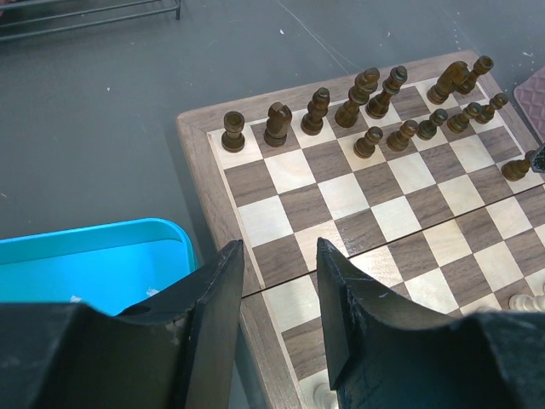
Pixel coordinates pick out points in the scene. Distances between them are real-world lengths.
range point (347, 227) to point (398, 20): 25.6 centimetres
range point (226, 61) to point (238, 383): 26.2 centimetres
range point (341, 88) to point (72, 275): 24.7 centimetres
depth margin point (341, 88) over point (238, 383): 6.2 centimetres
closer: point (398, 20) or point (347, 227): point (347, 227)
less depth (point (226, 61) vs point (100, 303)): point (100, 303)
